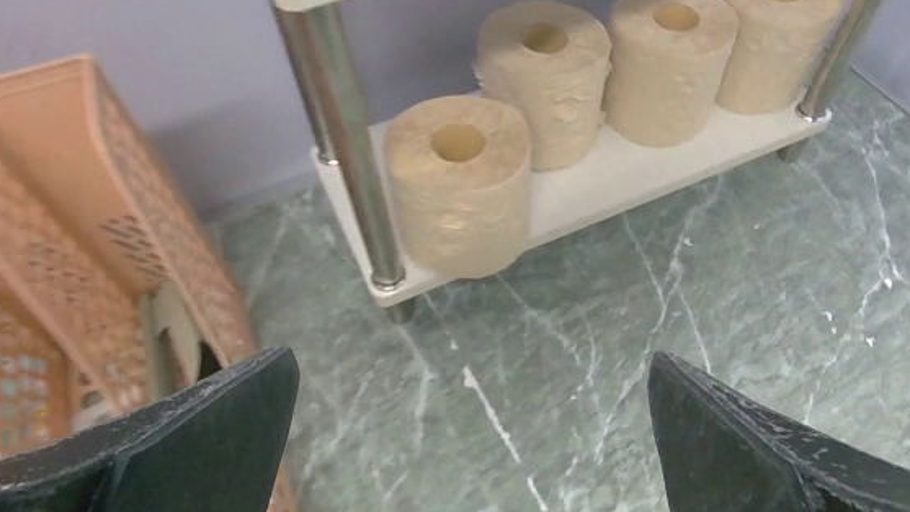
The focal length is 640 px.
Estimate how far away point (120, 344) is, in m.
0.493
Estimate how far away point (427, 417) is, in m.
0.550
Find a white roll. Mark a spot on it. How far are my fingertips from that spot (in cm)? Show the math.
Where the fingertips would meet: pixel (501, 366), depth: about 14.9 cm
White roll: pixel (673, 28), depth: about 57.7 cm
Forward = object depth - fingertip depth = 57.7 - 14.9 = 42.8 cm
Right of the fingertips: about 16.0 cm
Down from the fingertips: about -25.2 cm
Distance = sqrt(forward^2 + right^2 + down^2) = sqrt(42.8^2 + 16.0^2 + (-25.2)^2) = 52.2 cm
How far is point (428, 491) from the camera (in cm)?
51.6
